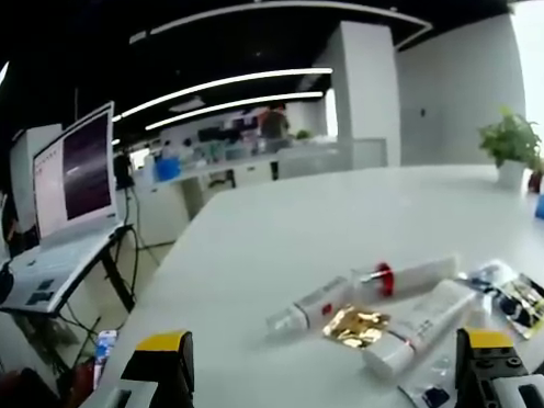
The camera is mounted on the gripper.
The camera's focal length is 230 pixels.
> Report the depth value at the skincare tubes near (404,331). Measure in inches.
It's 7 inches away.
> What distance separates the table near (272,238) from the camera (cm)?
Approximately 52 centimetres.
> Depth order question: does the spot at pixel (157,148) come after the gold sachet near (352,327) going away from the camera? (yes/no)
yes
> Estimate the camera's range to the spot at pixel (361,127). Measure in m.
Its depth is about 2.56 metres.
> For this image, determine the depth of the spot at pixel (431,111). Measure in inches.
Somewhere near 93 inches.
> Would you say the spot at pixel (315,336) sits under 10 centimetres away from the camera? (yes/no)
no
